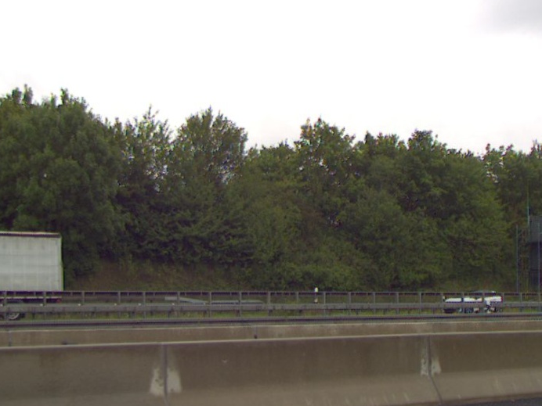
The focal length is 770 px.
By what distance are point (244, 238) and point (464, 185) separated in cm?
2310

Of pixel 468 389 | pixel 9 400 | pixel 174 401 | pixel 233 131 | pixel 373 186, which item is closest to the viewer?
pixel 9 400

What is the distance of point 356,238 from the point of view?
5909cm

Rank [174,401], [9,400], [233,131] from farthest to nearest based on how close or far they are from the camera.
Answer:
[233,131] → [174,401] → [9,400]

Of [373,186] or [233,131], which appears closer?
[233,131]

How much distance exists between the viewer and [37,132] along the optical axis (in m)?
42.1

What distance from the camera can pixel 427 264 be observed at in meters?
60.5

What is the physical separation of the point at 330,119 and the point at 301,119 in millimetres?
2324

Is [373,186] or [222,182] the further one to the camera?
[373,186]

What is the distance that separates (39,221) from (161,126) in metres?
13.4

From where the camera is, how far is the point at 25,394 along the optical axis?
6499 millimetres

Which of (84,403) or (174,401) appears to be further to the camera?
(174,401)

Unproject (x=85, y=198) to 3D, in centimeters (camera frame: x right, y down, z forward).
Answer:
(-1036, -25, 4248)

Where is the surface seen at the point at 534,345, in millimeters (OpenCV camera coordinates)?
(3477, 1826, 10417)

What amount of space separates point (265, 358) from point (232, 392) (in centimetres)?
54

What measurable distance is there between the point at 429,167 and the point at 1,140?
36.6 m

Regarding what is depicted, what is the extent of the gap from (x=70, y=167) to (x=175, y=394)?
1386 inches

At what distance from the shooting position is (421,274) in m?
60.8

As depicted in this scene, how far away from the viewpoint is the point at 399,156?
65.6 m

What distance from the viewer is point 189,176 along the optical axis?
50.1m

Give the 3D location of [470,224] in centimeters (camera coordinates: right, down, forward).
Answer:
(1602, 173, 6403)

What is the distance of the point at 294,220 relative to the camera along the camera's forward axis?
57.4 meters

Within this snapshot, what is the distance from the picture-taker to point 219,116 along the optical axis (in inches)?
2208
